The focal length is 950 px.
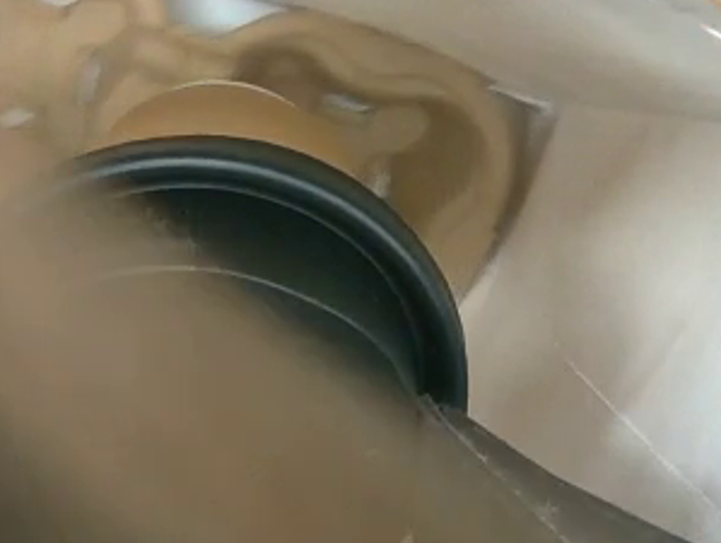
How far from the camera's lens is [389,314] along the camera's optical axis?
0.455ft

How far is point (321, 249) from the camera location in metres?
0.14

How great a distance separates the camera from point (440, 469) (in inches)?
4.89

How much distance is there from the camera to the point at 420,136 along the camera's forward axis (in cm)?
31.3

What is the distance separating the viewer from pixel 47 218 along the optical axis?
0.13 metres

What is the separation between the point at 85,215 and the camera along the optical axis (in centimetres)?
13.1

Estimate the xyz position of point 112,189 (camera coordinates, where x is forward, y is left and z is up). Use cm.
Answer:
(13.2, 3.5, 1.2)

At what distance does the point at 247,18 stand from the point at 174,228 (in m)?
0.18

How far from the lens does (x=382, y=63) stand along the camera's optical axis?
30.4 cm

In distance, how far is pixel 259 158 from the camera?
0.441 ft

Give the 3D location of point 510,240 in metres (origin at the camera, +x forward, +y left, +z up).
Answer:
(0.329, -0.049, 0.010)
